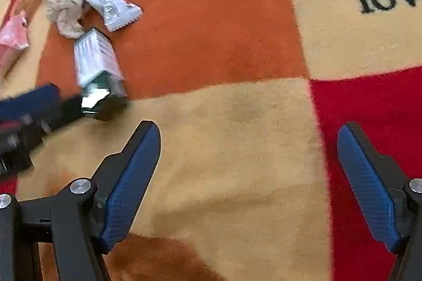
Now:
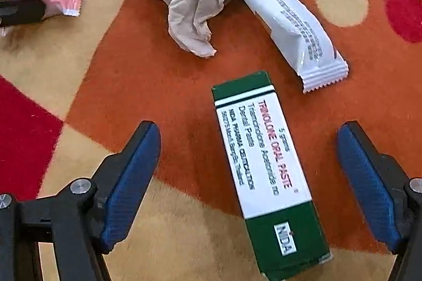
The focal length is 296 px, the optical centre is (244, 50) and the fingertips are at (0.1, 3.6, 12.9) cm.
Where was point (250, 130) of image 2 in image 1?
[84, 52]
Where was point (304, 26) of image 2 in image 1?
[107, 1]
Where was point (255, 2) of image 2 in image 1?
[90, 1]
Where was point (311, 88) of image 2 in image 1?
[115, 28]
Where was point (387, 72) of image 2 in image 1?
[161, 0]
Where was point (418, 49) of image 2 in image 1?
out of view
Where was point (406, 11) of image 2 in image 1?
out of view
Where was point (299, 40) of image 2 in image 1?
[104, 9]
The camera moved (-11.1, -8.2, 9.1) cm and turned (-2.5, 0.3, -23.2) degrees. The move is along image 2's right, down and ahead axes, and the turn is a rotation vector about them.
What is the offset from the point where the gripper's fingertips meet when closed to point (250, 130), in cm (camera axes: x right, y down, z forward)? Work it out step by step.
Match in image 1: (84, 52)
Lens distortion: too large to triangulate
Depth by eye: about 10.1 cm
Right of the camera = (x - centre x) * depth / focal length = (250 - 244) * 10.1 / 296 = 0.2 cm
Down from the camera = (y - centre y) * depth / focal length = (130 - 50) * 10.1 / 296 = 2.7 cm
Offset = (right, down, depth) - fingertips = (0.2, 2.7, 10.1) - (0.1, 3.6, 12.9) = (0.1, -0.9, -2.8) cm
Between the fingers? maybe
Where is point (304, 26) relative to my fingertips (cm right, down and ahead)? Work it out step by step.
Match in image 1: (107, 1)
Lens distortion: too large to triangulate
Depth by eye: about 12.7 cm
Right of the camera = (x - centre x) * depth / focal length = (304 - 244) * 12.7 / 296 = 2.6 cm
Down from the camera = (y - centre y) * depth / focal length = (26 - 50) * 12.7 / 296 = -1.0 cm
Offset = (right, down, depth) - fingertips = (2.6, -1.0, 12.7) - (0.1, 3.6, 12.9) = (2.5, -4.6, -0.2) cm
Between the fingers? no
